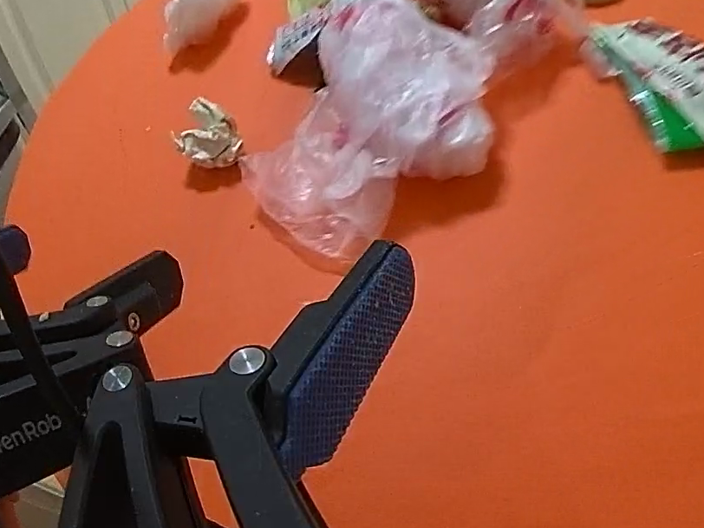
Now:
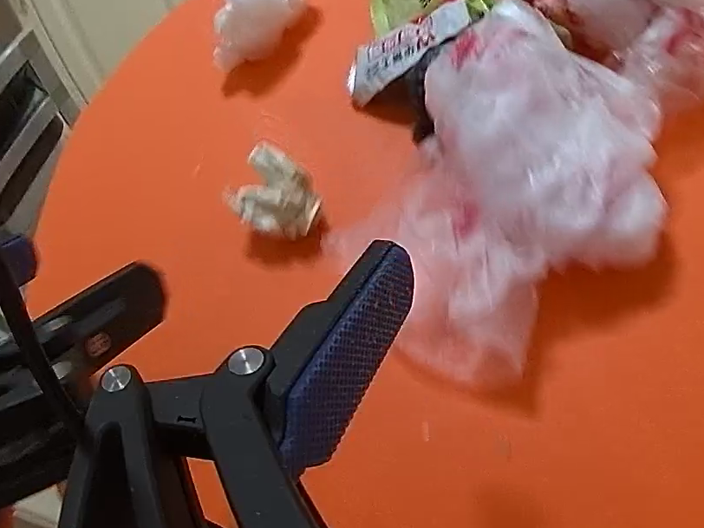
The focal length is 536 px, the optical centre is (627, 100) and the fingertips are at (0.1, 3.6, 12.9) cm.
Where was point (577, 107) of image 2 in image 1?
[427, 58]
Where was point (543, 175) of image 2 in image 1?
[395, 103]
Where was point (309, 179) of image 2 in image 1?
[234, 124]
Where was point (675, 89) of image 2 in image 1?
[510, 47]
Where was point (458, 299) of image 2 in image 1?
[330, 192]
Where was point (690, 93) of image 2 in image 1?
[524, 51]
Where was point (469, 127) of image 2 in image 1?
[346, 72]
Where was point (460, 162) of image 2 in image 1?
[339, 98]
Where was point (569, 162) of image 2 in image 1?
[415, 94]
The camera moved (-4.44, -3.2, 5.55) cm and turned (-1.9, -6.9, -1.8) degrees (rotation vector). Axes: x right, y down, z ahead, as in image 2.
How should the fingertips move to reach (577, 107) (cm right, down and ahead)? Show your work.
Same point in image 1: (427, 58)
Lens distortion: too large to triangulate
Depth: about 17.3 cm
Right of the camera = (x - centre x) * depth / focal length = (577 - 627) * 17.3 / 536 = -1.6 cm
Down from the camera = (y - centre y) * depth / focal length = (107 - 100) * 17.3 / 536 = 0.2 cm
From the fingertips = (right, down, depth) - fingertips = (-1.6, 0.2, 17.3) - (0.1, 3.6, 12.9) = (-1.7, -3.4, 4.4) cm
Between the fingers? no
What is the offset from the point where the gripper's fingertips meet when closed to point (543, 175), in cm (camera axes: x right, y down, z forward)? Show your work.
Same point in image 1: (395, 103)
Lens distortion: large, but it has little effect on this depth
With the camera's turn undone = (395, 103) rotated by (1.9, 6.9, 1.8) degrees = (468, 79)
Disparity in y = 79 - 175 = -96 px
Pixels from centre = 79 - 100 = -21 px
Depth = (focal length * move down - pixels from centre * move ahead) / disparity = (536 * (-3.2) - (-21) * 5.55) / (-96) = (-1715.2 - (-116.55)) / (-96) = -1598.65 / (-96) = 16.7 cm
Right of the camera = (x - centre x) * depth / focal length = (543 - 627) * 16.7 / 536 = -2.6 cm
Down from the camera = (y - centre y) * depth / focal length = (175 - 100) * 16.7 / 536 = 2.3 cm
From the fingertips = (right, down, depth) - fingertips = (-2.6, 2.3, 16.7) - (0.1, 3.6, 12.9) = (-2.7, -1.3, 3.8) cm
Between the fingers? no
